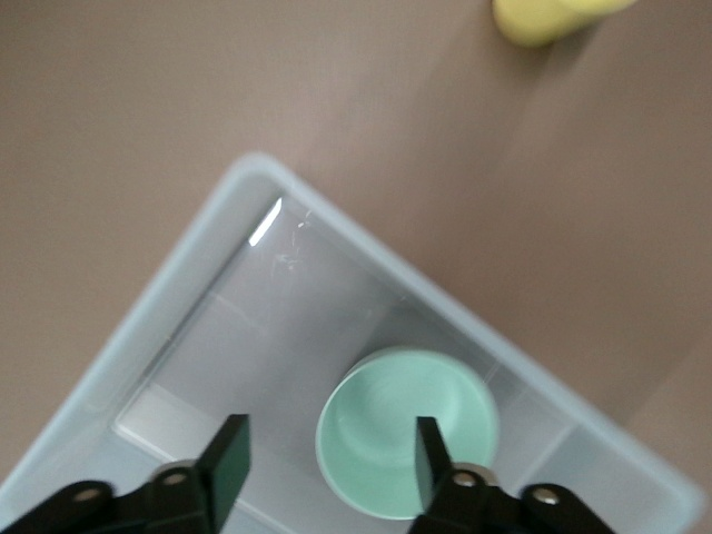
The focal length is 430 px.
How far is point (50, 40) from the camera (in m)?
0.281
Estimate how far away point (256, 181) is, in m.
0.301
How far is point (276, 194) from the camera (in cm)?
30.5
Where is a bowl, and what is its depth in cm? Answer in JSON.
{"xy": [389, 439], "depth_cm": 34.3}
